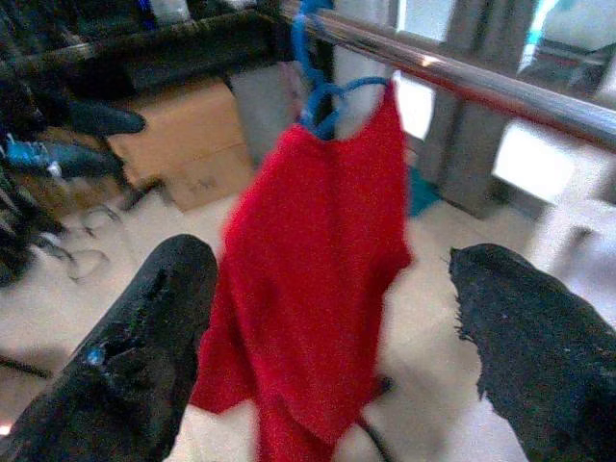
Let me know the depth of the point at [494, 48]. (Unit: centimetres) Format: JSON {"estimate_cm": 98.9}
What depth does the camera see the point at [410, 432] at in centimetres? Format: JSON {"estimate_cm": 84.6}
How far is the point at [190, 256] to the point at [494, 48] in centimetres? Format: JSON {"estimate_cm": 113.2}
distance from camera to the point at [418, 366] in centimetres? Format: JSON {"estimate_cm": 92.8}
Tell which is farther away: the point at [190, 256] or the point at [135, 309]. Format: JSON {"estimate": "point at [190, 256]"}
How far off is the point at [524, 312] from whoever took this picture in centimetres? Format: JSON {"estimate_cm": 7.2}
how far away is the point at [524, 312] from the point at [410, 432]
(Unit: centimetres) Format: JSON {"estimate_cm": 91.4}
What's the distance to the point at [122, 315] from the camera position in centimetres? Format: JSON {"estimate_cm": 6.6}
